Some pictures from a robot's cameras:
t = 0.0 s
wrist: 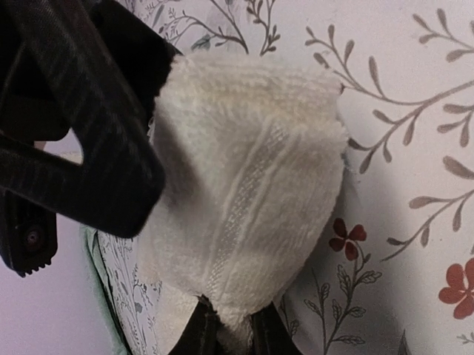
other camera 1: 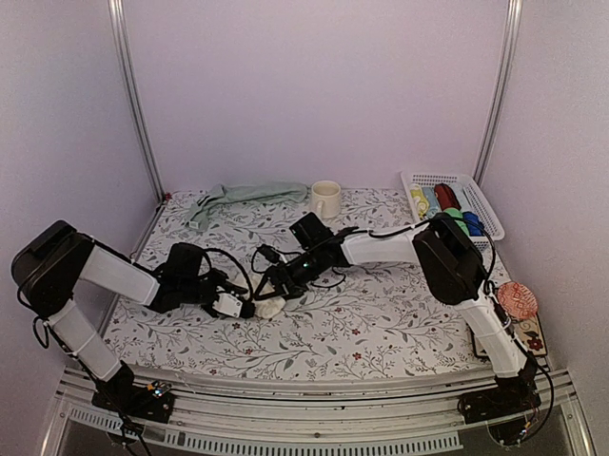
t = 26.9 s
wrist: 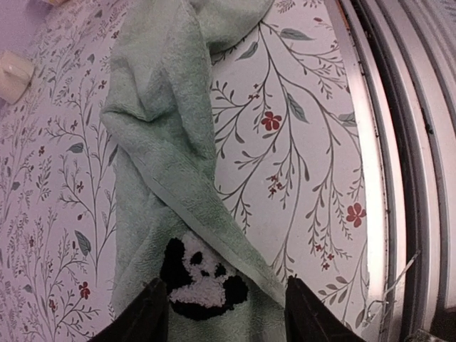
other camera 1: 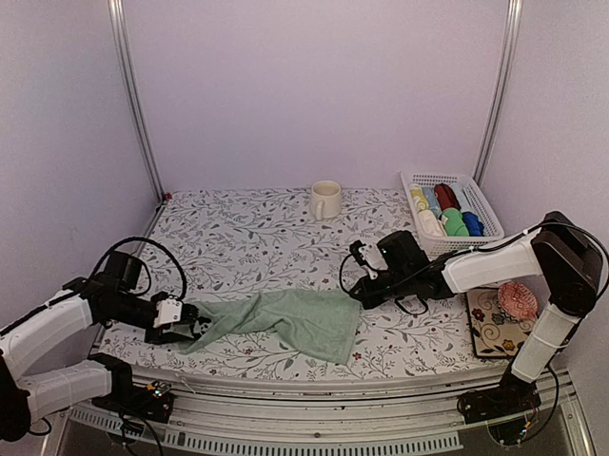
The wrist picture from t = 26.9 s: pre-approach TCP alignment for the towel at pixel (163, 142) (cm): left: 4.7 and up: 2.8
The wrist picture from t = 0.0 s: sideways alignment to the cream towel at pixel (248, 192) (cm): right: 0.3
